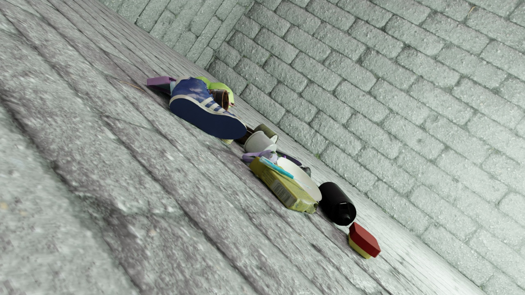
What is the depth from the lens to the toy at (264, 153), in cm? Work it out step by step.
Opposite edges: (241, 156), (278, 156)
True size parallel to the image plane ≈ 10.2 cm
Size in pixels = 278 − 241 = 37 px
Focal length ≈ 380 px
Depth = focal length × true size / size in pixels = 380 × 10.2 / 37 = 104.8 cm
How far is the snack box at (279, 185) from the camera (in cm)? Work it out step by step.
Opposite edges: (256, 156), (310, 213)
True size parallel to the image plane ≈ 20.5 cm
Size in pixels = √((310 − 256)² + (213 − 156)²) = 79 px
Depth = focal length × true size / size in pixels = 380 × 20.5 / 79 = 98.6 cm
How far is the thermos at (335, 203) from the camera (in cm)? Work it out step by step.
Opposite edges: (320, 185), (350, 223)
True size parallel to the image plane ≈ 15.3 cm
Size in pixels = √((350 − 320)² + (223 − 185)²) = 48 px
Depth = focal length × true size / size in pixels = 380 × 15.3 / 48 = 121.1 cm
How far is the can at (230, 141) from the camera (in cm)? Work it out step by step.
Opposite edges: (242, 121), (224, 143)
True size parallel to the image plane ≈ 8.3 cm
Size in pixels = √((242 − 224)² + (143 − 121)²) = 28 px
Depth = focal length × true size / size in pixels = 380 × 8.3 / 28 = 112.6 cm
